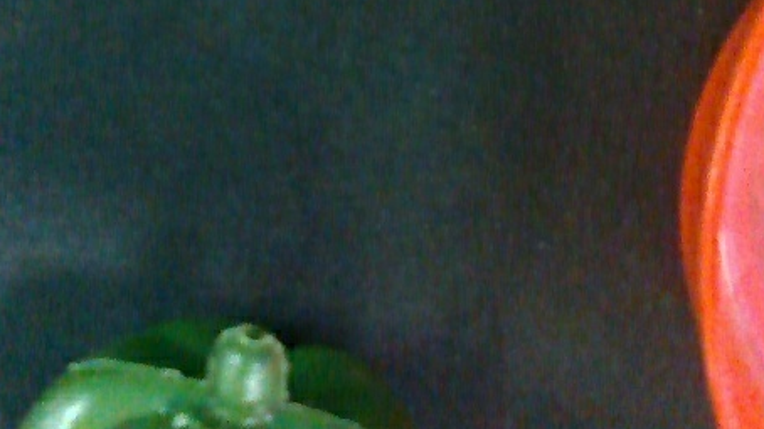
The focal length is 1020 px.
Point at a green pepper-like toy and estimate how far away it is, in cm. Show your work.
Position in the image: (221, 426)
Edges: (32, 406), (401, 406)
Span in the image = 401 - 32 = 369 px
Actual span ~ 4.4 cm
Distance = focal length * actual span / span in the image = 1020 * 4.4 / 369 = 12.2 cm
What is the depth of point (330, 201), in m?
0.147
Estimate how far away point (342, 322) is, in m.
0.147
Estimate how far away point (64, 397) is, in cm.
11.8
